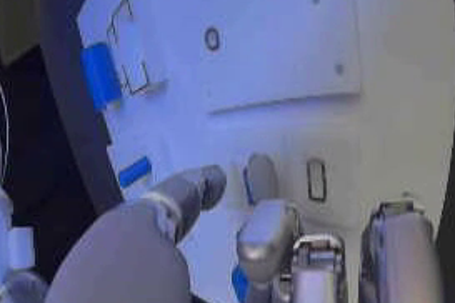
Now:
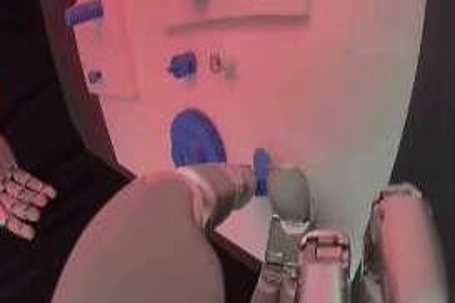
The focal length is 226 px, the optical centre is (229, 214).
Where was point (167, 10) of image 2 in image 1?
[224, 193]
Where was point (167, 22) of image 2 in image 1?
[224, 203]
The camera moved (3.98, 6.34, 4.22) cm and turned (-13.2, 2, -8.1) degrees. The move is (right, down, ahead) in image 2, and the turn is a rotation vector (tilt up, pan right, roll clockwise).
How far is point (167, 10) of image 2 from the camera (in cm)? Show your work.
Same point in image 1: (224, 193)
Lens distortion: too large to triangulate
Depth by eye ≈ 13.8 cm
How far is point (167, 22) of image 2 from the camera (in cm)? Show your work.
Same point in image 1: (224, 203)
Lens distortion: too large to triangulate
Depth by eye ≈ 14.3 cm
